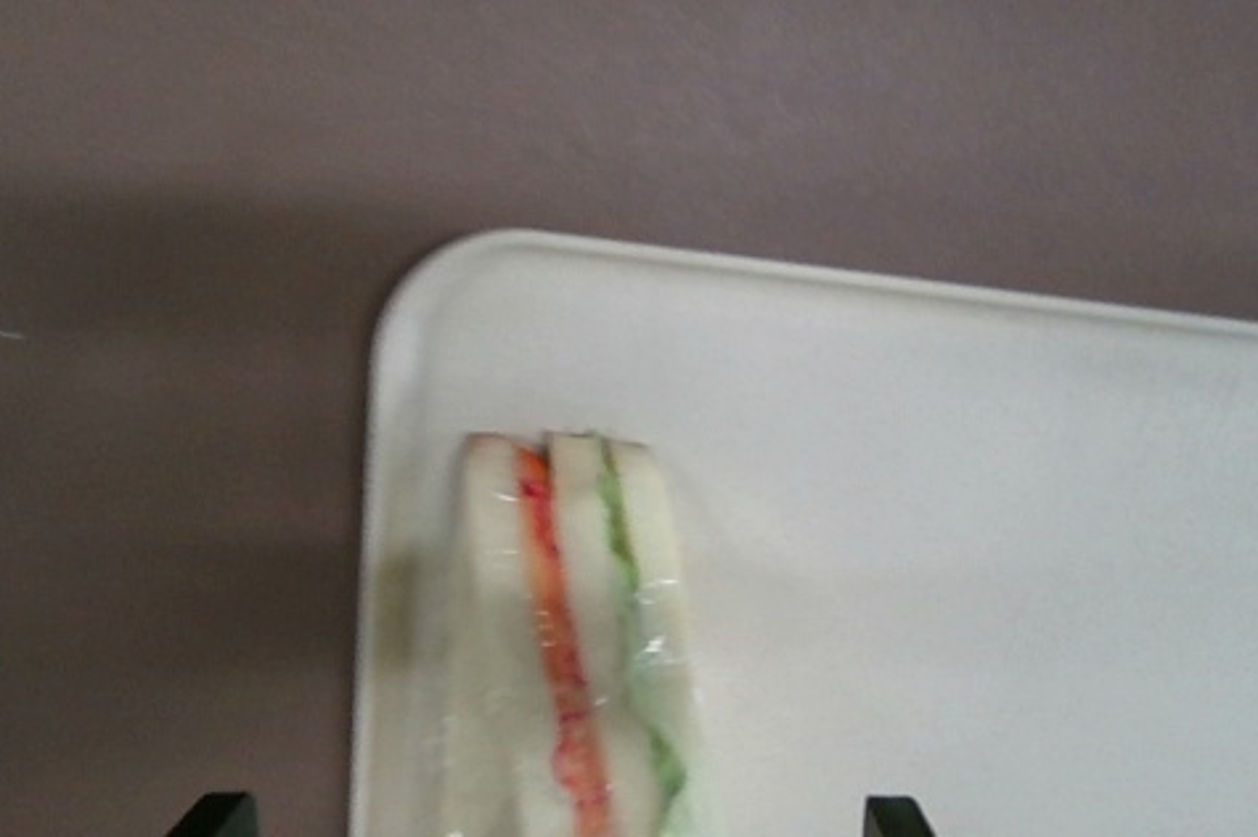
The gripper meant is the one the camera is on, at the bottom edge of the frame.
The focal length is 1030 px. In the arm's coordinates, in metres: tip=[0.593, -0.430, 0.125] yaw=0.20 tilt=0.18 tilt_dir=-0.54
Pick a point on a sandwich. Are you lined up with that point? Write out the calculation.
Sandwich: at (589, 761)
Where the gripper would land: (546, 612)
Offset right in the picture ≈ 0.008 m
Offset up in the picture ≈ -0.026 m
Picture right, in the arm's axes = (cos(yaw), sin(yaw)) = (cos(0.20), sin(0.20)) = (0.980, 0.199)
Picture up, in the arm's axes = (-sin(yaw), cos(yaw)) = (-0.199, 0.980)
Move = offset right * picture right + offset up * picture up = 0.008 * (0.980, 0.199) + (-0.026) * (-0.199, 0.980) = (0.013, -0.024) m
Target = tip + move = (0.593, -0.430) + (0.013, -0.024) = (0.606, -0.454) m
Distance to move = sqrt(0.013^2 + (-0.024)^2) = 0.027 m
Lined up (within 0.02 m)? 0.027 >= 0.02, so no
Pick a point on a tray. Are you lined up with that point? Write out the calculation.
Tray: at (1063, 623)
Where the gripper would land: (546, 612)
Offset right in the picture ≈ 0.154 m
Offset up in the picture ≈ -0.031 m
Picture right, in the arm's axes = (cos(yaw), sin(yaw)) = (cos(0.20), sin(0.20)) = (0.980, 0.199)
Picture up, in the arm's axes = (-sin(yaw), cos(yaw)) = (-0.199, 0.980)
Move = offset right * picture right + offset up * picture up = 0.154 * (0.980, 0.199) + (-0.031) * (-0.199, 0.980) = (0.157, 0.000) m
Target = tip + move = (0.593, -0.430) + (0.157, 0.000) = (0.750, -0.430) m
Distance to move = sqrt(0.157^2 + 0.000^2) = 0.157 m
Lined up (within 0.02 m)? 0.157 >= 0.02, so no
